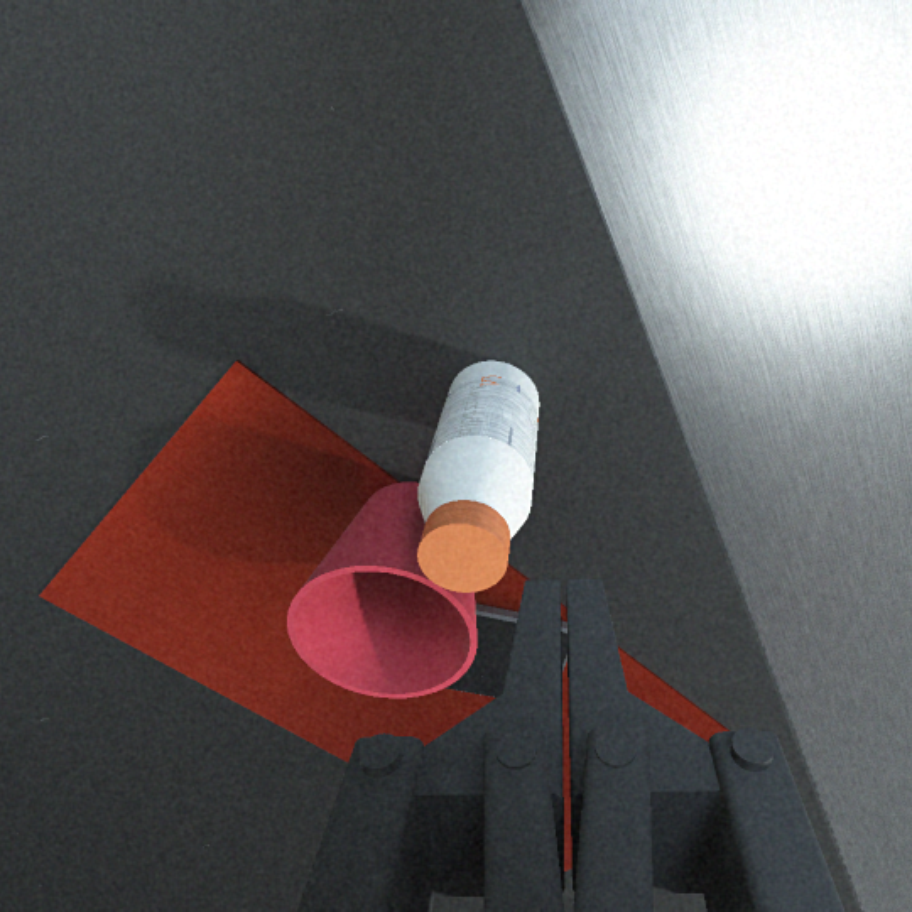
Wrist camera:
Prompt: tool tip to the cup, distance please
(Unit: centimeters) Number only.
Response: 25.7

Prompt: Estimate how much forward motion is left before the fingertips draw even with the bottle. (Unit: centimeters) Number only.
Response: 12.2

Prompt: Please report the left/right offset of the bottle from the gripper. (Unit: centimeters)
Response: left by 2.8

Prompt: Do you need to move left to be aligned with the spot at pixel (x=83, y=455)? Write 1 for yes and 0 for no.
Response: 1

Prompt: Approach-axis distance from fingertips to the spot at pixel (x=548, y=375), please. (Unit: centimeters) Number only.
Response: 20.8

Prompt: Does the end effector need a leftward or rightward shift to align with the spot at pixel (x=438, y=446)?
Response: left

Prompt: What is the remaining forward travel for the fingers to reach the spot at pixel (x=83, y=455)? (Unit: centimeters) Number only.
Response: 21.5

